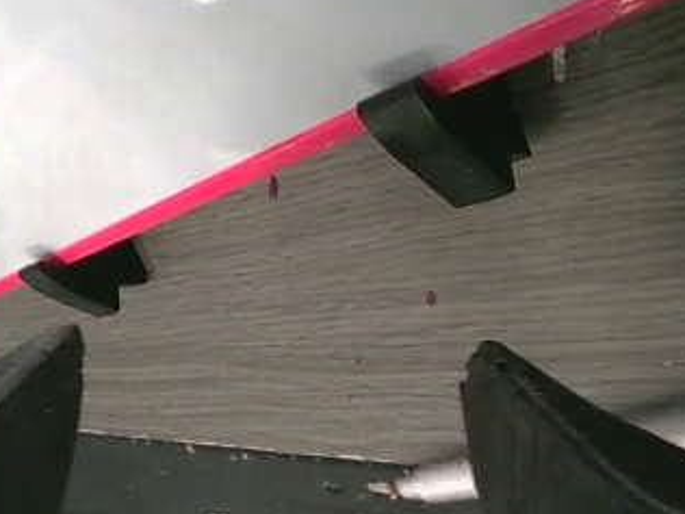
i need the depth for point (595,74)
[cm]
16.1 cm from the camera.
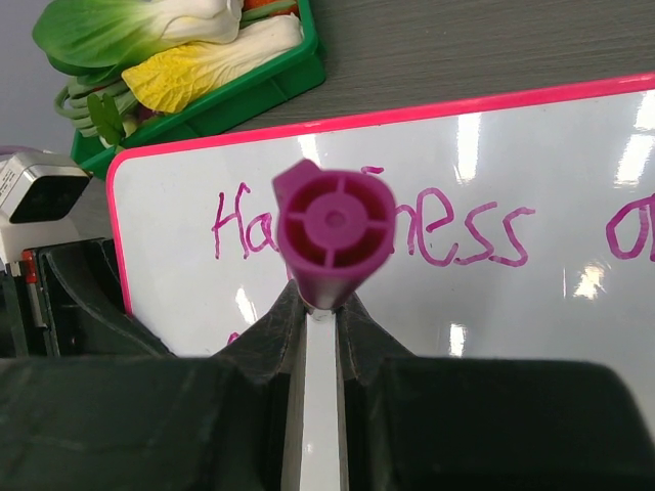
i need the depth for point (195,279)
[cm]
24.1 cm from the camera.
